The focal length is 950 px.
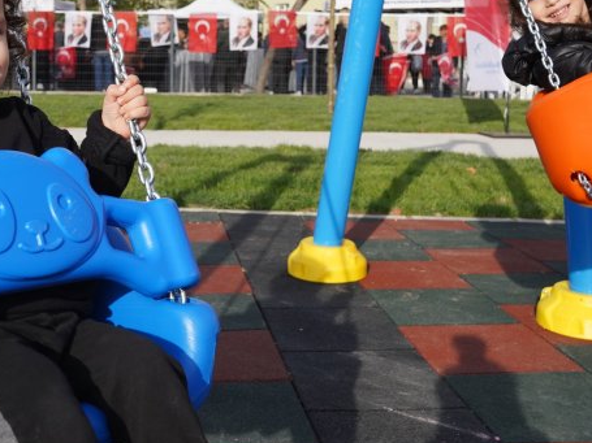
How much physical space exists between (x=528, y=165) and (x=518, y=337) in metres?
4.61

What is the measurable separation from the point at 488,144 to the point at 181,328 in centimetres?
827

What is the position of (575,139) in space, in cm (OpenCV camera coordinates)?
(72, -21, 254)

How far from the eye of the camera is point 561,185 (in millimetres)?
2644

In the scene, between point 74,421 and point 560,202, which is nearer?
point 74,421

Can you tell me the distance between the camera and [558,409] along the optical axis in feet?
10.2

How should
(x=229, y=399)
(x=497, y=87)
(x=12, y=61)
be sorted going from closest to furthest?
(x=12, y=61)
(x=229, y=399)
(x=497, y=87)

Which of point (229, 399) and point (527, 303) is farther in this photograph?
point (527, 303)

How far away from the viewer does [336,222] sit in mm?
4411

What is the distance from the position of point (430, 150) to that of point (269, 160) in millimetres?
1778

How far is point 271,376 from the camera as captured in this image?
10.6 feet

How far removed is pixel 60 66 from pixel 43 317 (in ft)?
48.8

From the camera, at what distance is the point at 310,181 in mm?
7117

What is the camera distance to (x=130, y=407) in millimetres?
1631

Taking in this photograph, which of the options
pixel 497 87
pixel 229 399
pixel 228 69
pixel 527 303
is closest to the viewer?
pixel 229 399

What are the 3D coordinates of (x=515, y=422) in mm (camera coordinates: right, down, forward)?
(643, 592, 2974)

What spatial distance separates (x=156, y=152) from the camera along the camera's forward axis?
8.17 meters

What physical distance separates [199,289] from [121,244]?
94.1 inches

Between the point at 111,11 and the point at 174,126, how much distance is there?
28.6 feet

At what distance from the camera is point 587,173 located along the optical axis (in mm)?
2547

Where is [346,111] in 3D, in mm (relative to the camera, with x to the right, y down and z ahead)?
(223, -492, 4261)

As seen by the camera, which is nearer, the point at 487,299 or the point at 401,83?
the point at 487,299

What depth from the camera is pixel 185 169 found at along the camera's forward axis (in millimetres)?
7252
